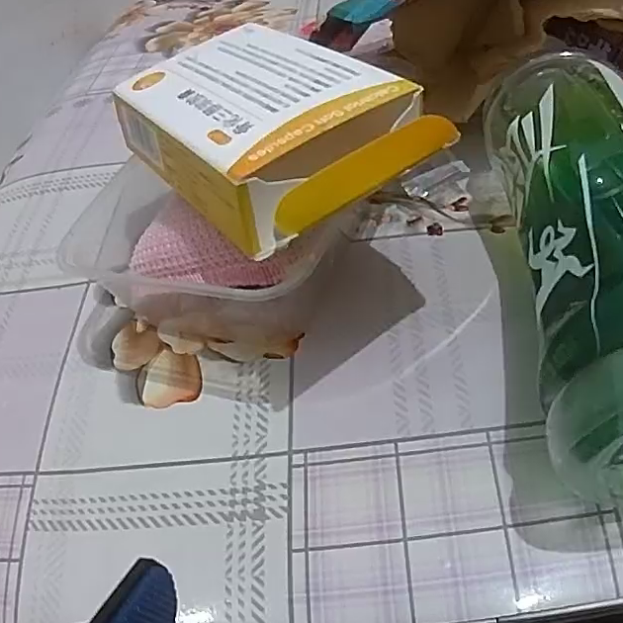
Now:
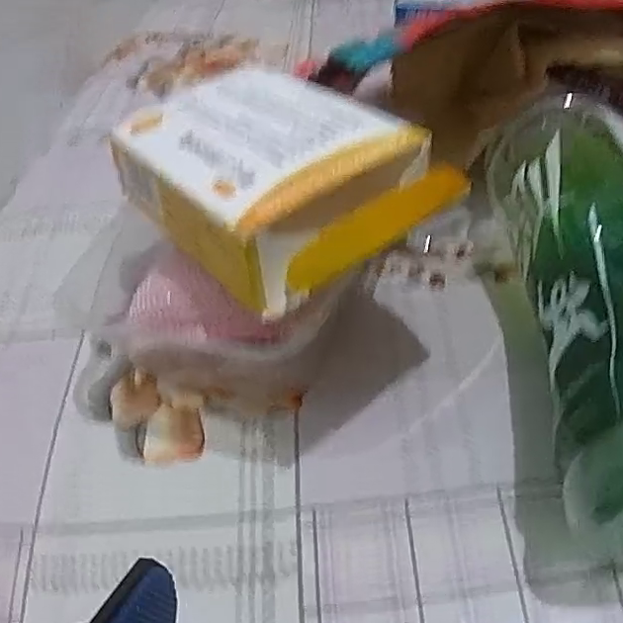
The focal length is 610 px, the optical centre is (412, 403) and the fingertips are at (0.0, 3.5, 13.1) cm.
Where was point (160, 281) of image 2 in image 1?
[162, 231]
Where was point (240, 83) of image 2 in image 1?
[241, 39]
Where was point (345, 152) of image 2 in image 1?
[338, 101]
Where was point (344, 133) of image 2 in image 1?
[338, 82]
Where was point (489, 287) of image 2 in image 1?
[485, 237]
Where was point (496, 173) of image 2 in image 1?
[493, 125]
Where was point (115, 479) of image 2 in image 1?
[114, 423]
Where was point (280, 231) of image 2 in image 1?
[271, 176]
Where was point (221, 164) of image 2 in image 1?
[218, 114]
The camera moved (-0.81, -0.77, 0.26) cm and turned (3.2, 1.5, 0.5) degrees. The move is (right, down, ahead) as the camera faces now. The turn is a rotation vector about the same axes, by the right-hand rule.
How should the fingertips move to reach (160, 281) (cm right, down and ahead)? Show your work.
Same point in image 1: (162, 231)
Lens distortion: too large to triangulate
Estimated depth ≈ 21.1 cm
Right of the camera ≈ -9.4 cm
Down from the camera ≈ -4.6 cm
From the fingertips = (right, down, depth) - fingertips = (-9.4, -4.6, 21.1) - (0.0, 3.5, 13.1) = (-9.4, -8.1, 8.0) cm
Would the fingertips close on that exact spot? no
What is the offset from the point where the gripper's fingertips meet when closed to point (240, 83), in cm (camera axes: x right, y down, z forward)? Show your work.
Same point in image 1: (241, 39)
Lens distortion: too large to triangulate
Estimated depth ≈ 21.7 cm
Right of the camera ≈ -7.0 cm
Down from the camera ≈ -13.0 cm
From the fingertips = (right, down, depth) - fingertips = (-7.0, -13.0, 21.7) - (0.0, 3.5, 13.1) = (-7.0, -16.5, 8.6) cm
Would the fingertips close on that exact spot? no
